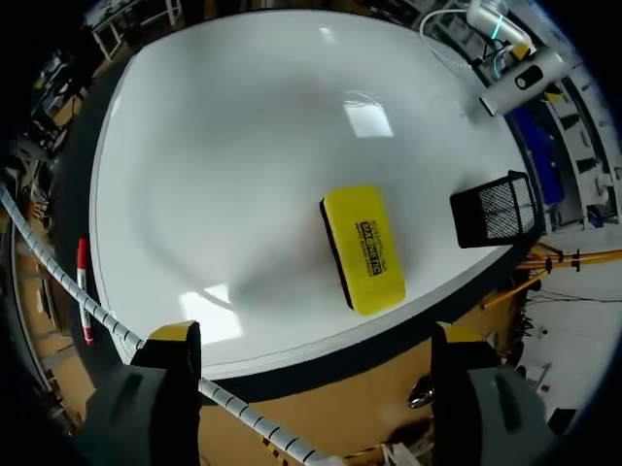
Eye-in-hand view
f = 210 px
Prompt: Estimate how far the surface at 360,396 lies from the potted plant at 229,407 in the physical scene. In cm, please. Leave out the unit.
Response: not found

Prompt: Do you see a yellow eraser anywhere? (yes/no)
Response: yes

